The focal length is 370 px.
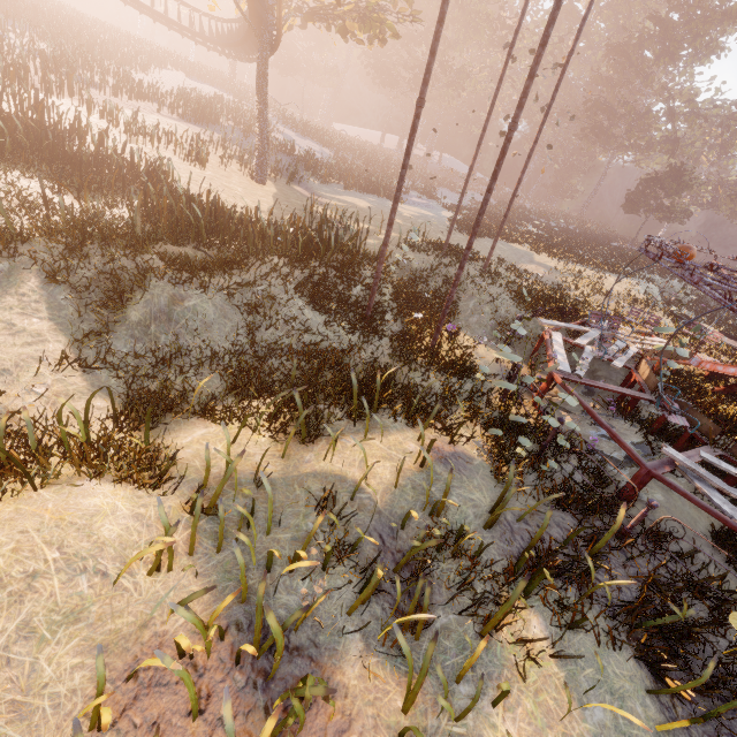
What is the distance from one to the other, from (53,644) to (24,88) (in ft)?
73.5

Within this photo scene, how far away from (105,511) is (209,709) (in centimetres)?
239

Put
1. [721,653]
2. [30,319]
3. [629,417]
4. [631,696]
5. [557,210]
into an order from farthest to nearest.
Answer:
[557,210] → [629,417] → [30,319] → [721,653] → [631,696]

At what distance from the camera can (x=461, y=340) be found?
1131 cm

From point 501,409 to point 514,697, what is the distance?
6.04 metres

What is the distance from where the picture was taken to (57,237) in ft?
25.9

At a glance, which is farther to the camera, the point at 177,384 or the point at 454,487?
the point at 177,384

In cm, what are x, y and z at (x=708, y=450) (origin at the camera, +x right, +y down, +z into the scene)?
(721, 174, 780)

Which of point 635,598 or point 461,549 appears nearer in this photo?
point 461,549

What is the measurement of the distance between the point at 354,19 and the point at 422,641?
25368mm

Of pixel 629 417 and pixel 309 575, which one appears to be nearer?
pixel 309 575

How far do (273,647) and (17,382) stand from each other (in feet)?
19.0

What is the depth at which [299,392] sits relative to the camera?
803 centimetres

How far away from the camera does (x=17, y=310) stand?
698cm

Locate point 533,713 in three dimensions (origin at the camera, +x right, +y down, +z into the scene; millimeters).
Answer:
(1813, 3784, 4043)

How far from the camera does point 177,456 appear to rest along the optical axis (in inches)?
205

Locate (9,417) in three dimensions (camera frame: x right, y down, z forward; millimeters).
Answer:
(-5289, 722, 5434)

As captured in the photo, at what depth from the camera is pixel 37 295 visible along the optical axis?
7.32 meters

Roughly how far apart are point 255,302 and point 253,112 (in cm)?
3399

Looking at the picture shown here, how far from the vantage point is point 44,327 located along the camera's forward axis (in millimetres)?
7020

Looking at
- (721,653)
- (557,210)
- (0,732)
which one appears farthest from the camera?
(557,210)

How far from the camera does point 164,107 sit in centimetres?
2369

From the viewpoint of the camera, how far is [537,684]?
427cm
